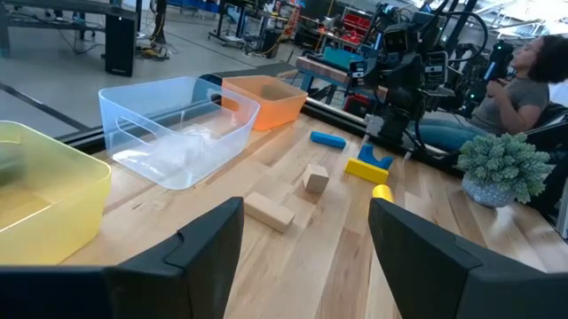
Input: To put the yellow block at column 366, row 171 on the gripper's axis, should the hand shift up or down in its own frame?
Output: down
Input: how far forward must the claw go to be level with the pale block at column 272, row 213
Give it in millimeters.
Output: 200 millimeters
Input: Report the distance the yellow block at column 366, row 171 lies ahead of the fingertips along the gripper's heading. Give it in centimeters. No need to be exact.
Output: 39 centimeters
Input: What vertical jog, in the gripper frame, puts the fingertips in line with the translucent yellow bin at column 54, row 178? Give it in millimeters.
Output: 49 millimeters down
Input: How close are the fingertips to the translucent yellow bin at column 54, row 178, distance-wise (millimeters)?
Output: 272 millimeters
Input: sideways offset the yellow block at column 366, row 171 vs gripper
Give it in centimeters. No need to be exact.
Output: 13 centimeters to the right
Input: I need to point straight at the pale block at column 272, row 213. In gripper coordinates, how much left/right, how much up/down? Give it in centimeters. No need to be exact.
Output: 3 centimeters to the left, 12 centimeters down
